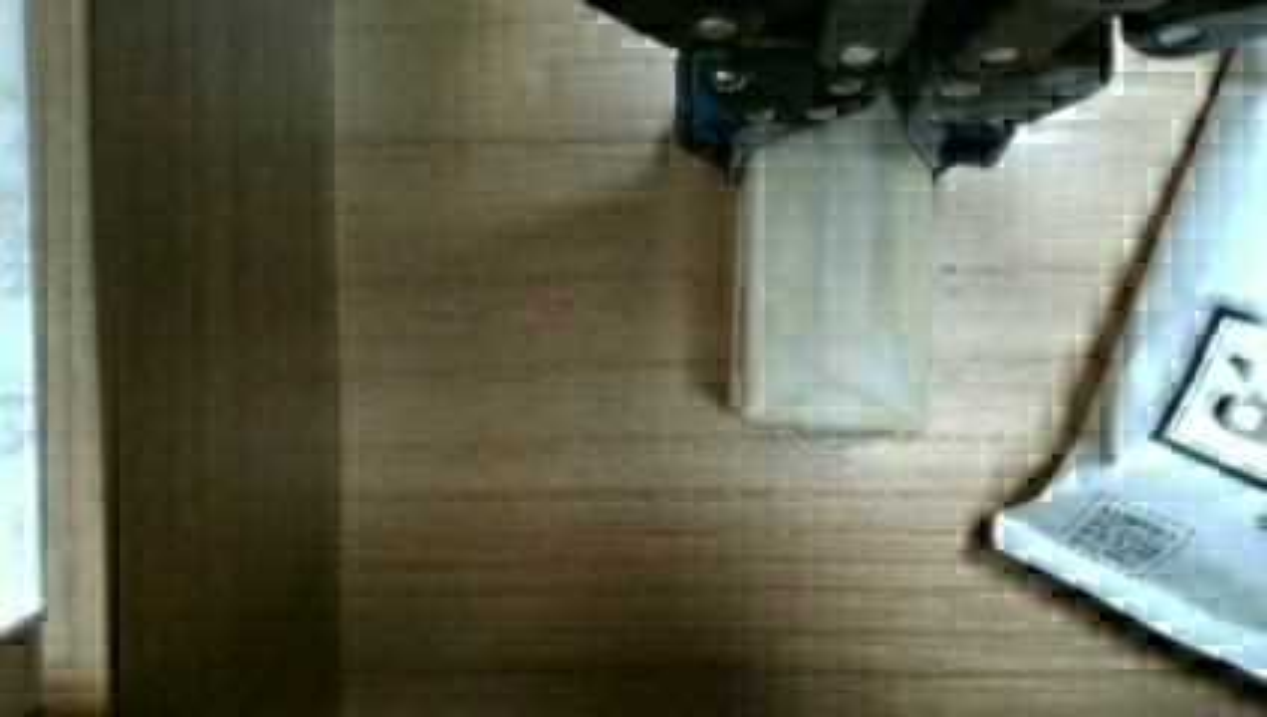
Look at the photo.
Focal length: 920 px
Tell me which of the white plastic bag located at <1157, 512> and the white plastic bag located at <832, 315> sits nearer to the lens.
white plastic bag located at <832, 315>
